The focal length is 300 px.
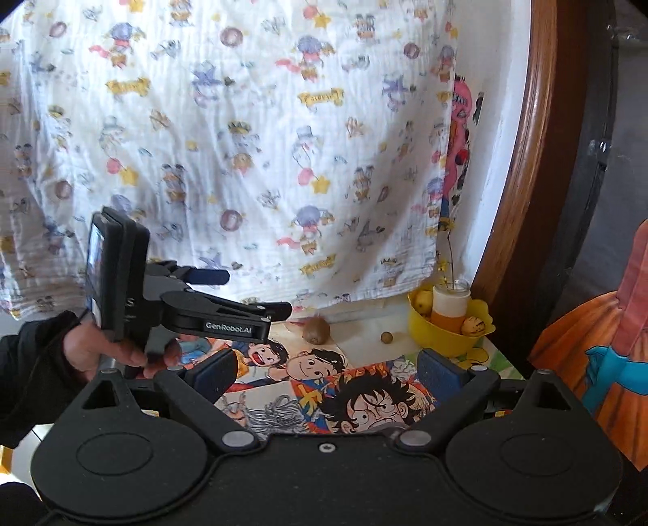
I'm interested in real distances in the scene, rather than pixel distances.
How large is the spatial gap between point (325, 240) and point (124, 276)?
38.3 centimetres

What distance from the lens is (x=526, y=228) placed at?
616mm

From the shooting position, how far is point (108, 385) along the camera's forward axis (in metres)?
0.070

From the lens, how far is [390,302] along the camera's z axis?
29.61 inches

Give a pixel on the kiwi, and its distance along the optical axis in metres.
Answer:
(317, 331), 0.616 metres

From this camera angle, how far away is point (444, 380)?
0.104 metres

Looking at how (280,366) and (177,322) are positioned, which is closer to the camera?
(177,322)

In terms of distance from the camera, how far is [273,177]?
1.455 feet

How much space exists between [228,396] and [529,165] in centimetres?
78.0

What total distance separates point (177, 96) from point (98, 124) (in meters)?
0.130

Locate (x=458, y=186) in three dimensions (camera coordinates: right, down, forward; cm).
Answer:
(31.2, -22.1, 65.1)

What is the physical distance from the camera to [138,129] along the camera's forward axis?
33.9 cm

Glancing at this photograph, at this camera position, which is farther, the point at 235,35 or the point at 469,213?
the point at 469,213

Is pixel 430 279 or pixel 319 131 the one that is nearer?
pixel 319 131

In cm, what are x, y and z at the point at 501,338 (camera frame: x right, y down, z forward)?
(54.2, 18.3, 82.1)

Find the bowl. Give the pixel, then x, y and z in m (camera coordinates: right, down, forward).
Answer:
(446,344), at (0.253, 0.139, 0.603)

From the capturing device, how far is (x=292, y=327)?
0.656 m

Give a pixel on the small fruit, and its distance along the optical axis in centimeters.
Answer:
(387, 337), 66.9 centimeters

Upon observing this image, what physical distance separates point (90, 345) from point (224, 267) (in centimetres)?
30.4

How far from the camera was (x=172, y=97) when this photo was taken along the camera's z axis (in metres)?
0.341
